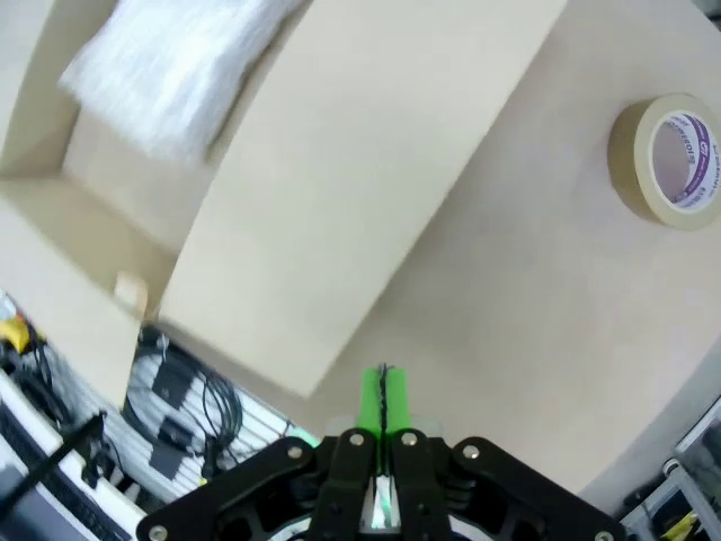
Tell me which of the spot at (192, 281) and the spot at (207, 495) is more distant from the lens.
spot at (192, 281)
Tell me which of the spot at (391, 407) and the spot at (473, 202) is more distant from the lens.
spot at (473, 202)
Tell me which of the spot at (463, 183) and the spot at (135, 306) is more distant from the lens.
spot at (463, 183)
